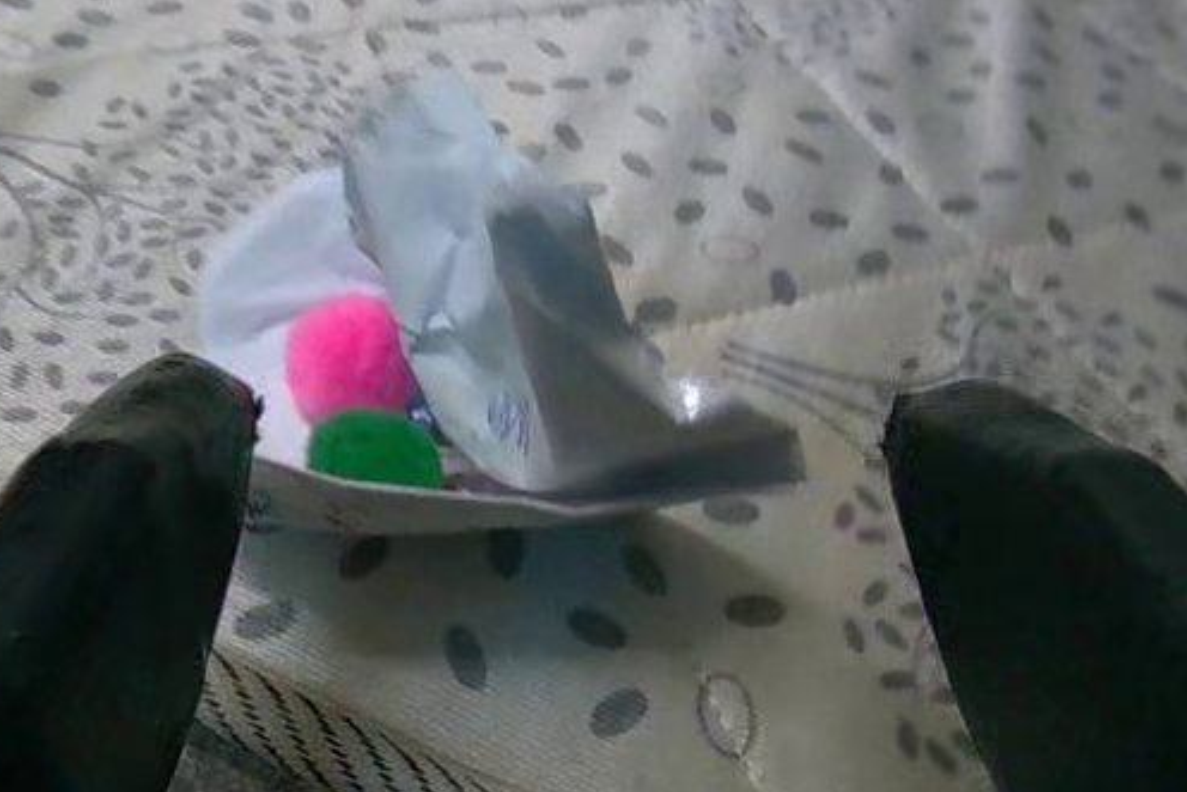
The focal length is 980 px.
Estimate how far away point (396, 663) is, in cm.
13.3
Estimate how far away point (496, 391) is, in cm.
12.6
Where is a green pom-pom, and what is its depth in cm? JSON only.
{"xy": [369, 446], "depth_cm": 13.9}
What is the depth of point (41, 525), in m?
0.065
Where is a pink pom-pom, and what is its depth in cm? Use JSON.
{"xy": [348, 362], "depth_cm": 15.0}
